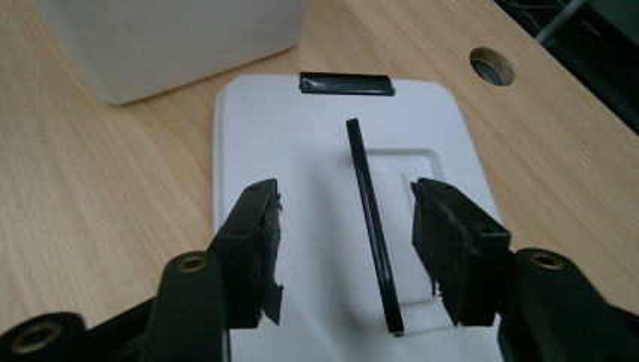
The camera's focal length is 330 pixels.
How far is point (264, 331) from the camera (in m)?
0.16
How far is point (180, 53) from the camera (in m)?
0.21
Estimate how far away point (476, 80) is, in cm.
30.8
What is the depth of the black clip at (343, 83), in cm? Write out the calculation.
Physical size ≈ 6.8 cm
Opposite edges: (300, 83), (392, 85)
Size in the image = √((392 - 300)² + (85 - 83)²) = 92 px
Distance = focal length × physical size / size in the image = 330 × 6.8 / 92 = 24.4 cm
